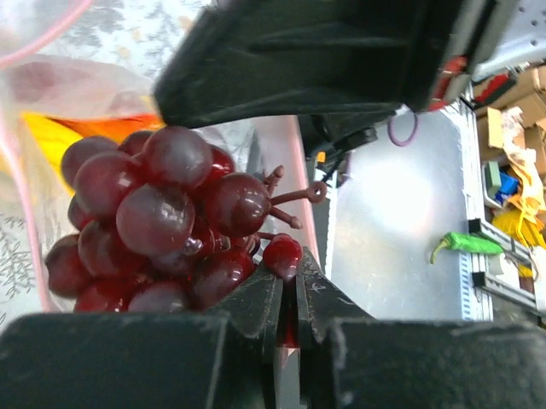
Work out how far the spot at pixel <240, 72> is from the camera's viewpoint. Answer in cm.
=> 11.2
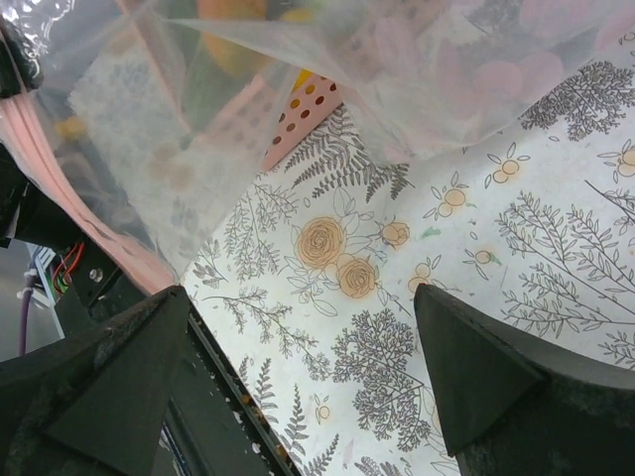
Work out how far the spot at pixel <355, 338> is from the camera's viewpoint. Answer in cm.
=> 28.2
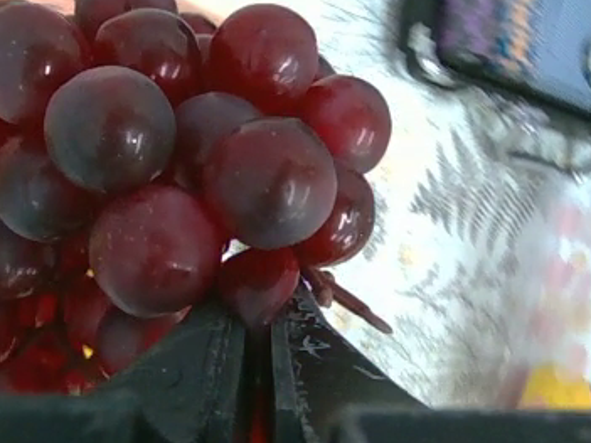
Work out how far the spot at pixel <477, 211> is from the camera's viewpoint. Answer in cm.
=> 50.4
